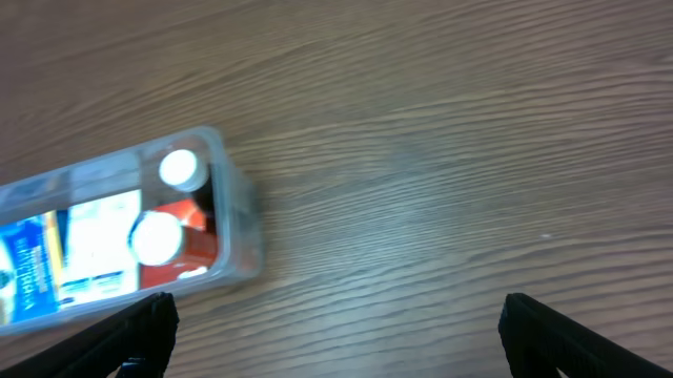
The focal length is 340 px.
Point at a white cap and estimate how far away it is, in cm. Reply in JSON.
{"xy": [183, 171], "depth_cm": 26.7}
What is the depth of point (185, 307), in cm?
35.3
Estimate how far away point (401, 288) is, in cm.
31.7
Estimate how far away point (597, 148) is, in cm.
32.1
